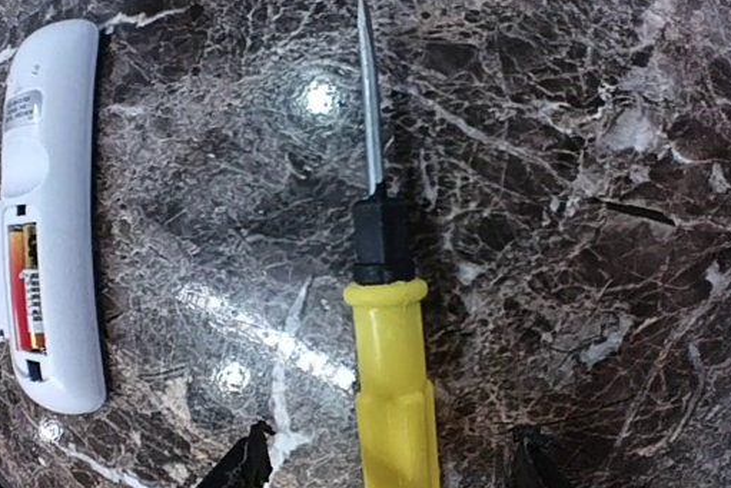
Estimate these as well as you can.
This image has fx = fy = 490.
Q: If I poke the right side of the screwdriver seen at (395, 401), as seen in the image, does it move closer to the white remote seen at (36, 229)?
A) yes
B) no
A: A
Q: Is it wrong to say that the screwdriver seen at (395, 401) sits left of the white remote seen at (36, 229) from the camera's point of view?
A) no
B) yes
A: B
